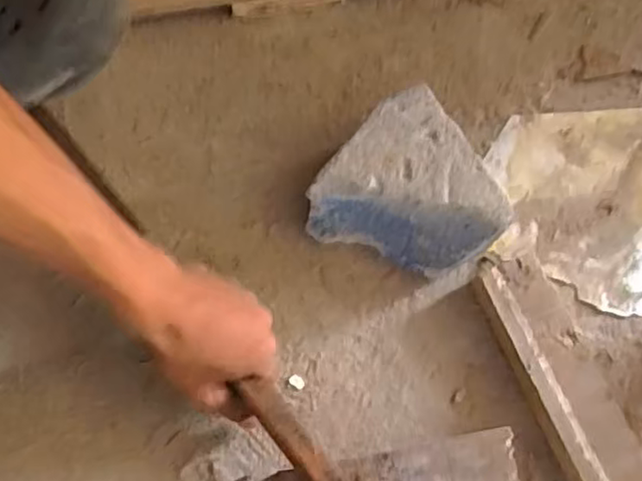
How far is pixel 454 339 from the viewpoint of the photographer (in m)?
0.521

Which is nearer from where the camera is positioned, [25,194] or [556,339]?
[25,194]

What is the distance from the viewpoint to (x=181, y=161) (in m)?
0.568

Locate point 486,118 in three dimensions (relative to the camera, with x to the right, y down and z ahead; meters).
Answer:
(0.142, -0.104, 0.587)

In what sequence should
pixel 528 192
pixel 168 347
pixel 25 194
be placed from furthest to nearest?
pixel 528 192
pixel 168 347
pixel 25 194

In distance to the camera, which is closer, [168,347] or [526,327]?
[168,347]

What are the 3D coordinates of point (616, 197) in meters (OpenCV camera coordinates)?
(0.246, -0.034, 0.566)

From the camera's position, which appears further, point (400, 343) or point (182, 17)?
point (182, 17)

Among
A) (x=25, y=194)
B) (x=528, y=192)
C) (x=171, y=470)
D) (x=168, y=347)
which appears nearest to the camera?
(x=25, y=194)

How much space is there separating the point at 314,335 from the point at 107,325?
6.71 inches

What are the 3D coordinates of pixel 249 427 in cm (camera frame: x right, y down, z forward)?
(-5.6, 14.5, 48.8)

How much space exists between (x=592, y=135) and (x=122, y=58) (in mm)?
424

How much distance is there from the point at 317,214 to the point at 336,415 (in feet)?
0.521

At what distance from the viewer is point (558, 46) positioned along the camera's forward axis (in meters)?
0.625

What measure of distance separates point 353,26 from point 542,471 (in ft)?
1.371

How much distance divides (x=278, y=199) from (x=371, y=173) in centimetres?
10.0

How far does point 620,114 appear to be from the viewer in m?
0.594

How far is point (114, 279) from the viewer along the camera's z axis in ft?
1.234

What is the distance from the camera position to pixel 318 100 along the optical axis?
59.6 centimetres

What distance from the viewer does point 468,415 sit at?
0.499m

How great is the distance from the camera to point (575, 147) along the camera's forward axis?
584mm

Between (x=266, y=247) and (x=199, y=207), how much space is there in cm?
6.8

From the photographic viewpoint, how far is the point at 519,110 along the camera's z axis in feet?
1.942
